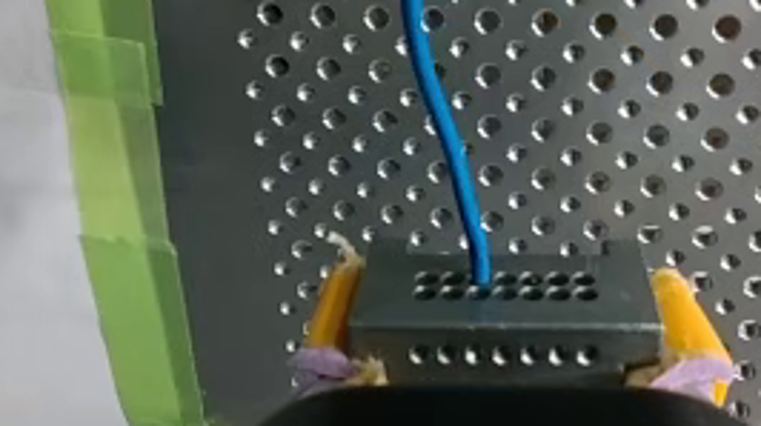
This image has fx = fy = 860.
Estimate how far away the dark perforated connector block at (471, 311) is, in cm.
12.3
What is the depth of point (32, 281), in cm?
39.3
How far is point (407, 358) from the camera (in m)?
0.126
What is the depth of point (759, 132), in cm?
29.9
